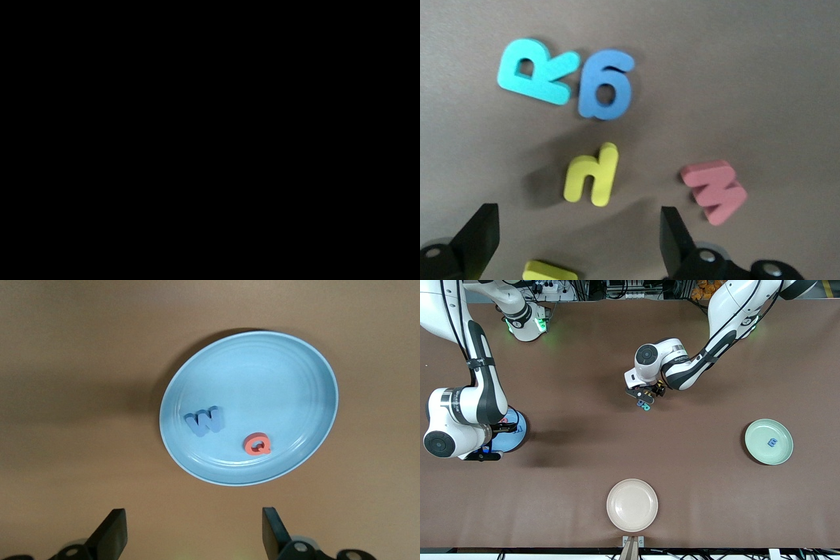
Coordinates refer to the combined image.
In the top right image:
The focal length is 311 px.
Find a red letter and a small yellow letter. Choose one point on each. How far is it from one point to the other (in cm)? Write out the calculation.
Red letter: at (714, 190), depth ≈ 15.8 cm
Small yellow letter: at (592, 172), depth ≈ 15.5 cm
Difference in the image plane ≈ 6.3 cm
Depth difference = 15.8 − 15.5 = 0.3 cm
Total distance = √(difference in the image plane² + depth difference²) = √(6.3² + 0.3²) = 6.3 cm
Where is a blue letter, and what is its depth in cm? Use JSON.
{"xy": [606, 83], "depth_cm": 14.3}
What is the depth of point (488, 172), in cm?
16.4
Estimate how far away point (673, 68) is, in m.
0.15
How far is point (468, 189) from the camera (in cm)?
16.7
